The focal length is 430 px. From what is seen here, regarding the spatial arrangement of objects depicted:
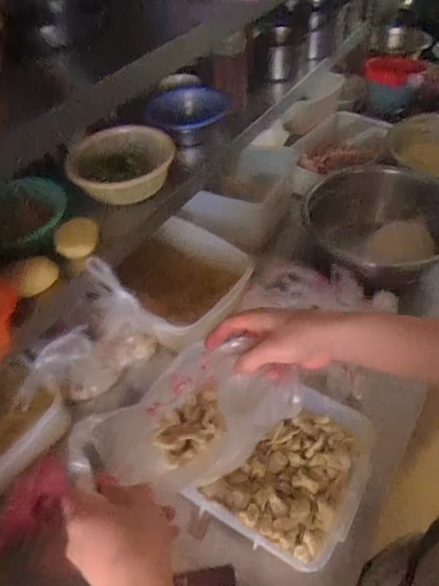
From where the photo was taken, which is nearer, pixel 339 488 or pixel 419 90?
pixel 339 488

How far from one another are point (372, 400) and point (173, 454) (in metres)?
0.352

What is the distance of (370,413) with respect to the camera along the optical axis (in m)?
0.681

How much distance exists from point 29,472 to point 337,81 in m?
1.173

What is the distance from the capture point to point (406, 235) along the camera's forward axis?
974 mm

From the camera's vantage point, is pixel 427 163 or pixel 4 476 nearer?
pixel 4 476

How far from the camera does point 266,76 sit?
1.006 m

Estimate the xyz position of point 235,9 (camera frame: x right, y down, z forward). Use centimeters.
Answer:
(2.8, -48.8, 73.5)

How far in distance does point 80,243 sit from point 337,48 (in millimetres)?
960

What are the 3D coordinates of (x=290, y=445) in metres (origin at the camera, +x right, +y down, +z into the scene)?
(0.104, 0.223, 0.625)

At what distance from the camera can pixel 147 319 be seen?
725 millimetres

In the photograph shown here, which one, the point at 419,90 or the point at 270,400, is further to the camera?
the point at 419,90

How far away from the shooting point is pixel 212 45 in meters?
0.864

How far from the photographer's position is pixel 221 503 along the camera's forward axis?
57.0cm

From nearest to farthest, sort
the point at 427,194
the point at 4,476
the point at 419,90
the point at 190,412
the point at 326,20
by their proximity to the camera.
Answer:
the point at 190,412
the point at 4,476
the point at 427,194
the point at 326,20
the point at 419,90

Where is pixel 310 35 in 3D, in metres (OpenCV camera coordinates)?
(0.204, -0.576, 0.956)

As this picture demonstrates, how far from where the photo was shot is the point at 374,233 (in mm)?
985

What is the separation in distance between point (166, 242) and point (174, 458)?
525mm

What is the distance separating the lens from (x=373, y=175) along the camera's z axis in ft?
3.046

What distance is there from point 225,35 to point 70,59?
31.7 cm

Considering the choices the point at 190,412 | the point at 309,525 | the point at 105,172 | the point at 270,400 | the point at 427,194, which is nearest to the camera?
the point at 270,400

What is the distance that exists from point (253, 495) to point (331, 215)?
0.632 m

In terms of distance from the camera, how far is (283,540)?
21.02 inches
